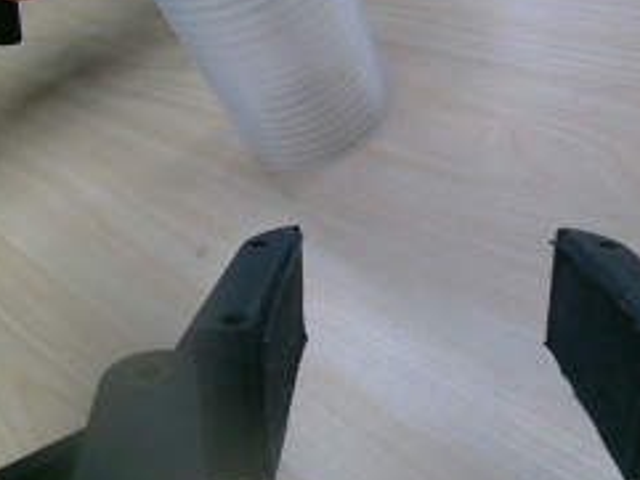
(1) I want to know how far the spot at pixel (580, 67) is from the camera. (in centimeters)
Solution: 22.6
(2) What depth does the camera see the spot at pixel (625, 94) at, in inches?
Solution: 8.2
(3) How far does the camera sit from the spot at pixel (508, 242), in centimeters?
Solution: 18.9
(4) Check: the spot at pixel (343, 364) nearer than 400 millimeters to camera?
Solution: yes
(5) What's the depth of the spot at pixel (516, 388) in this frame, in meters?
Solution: 0.159
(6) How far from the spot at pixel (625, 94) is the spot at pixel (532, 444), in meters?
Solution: 0.140
